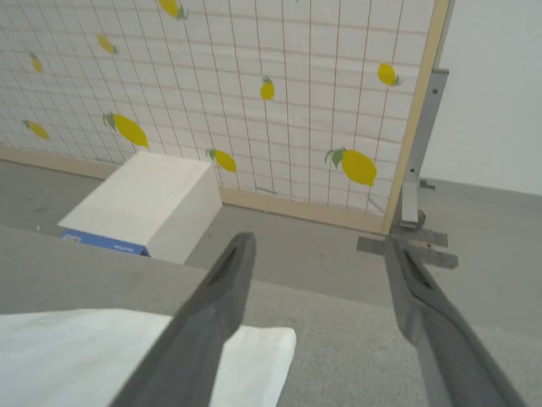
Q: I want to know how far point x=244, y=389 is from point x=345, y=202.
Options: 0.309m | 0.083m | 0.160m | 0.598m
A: 0.598m
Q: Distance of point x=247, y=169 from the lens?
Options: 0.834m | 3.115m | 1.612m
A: 0.834m
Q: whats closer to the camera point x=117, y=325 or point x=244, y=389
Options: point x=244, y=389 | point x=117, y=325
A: point x=244, y=389
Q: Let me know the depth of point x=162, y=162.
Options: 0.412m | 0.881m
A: 0.881m
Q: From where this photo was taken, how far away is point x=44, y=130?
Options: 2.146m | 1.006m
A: 1.006m
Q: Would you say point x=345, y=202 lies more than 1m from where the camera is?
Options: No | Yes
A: No
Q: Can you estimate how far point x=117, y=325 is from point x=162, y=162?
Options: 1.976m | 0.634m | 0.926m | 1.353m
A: 0.634m
